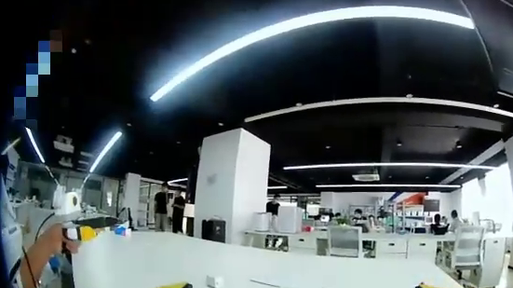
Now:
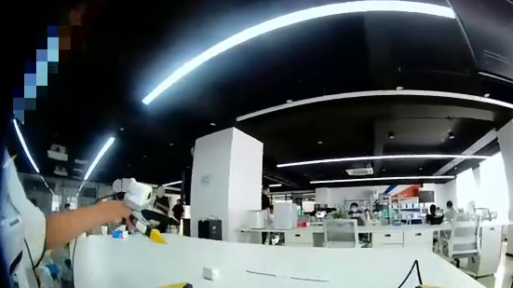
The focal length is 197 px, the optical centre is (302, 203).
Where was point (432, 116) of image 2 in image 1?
[440, 124]
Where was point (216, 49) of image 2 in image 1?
[226, 50]
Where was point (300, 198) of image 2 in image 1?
[305, 201]
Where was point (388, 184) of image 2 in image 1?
[394, 190]
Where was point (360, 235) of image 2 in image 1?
[364, 242]
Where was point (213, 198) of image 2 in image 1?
[218, 198]
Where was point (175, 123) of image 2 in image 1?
[183, 121]
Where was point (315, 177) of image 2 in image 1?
[321, 181]
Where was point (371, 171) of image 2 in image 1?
[377, 177]
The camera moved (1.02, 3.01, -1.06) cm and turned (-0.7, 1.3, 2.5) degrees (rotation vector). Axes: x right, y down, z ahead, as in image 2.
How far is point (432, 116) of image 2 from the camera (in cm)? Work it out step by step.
In image 1: (440, 124)
Lens distortion: too large to triangulate
Depth by eye ≈ 297.0 cm
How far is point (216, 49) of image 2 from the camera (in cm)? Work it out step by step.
In image 1: (226, 50)
Lens distortion: too large to triangulate
Depth by eye ≈ 143.9 cm
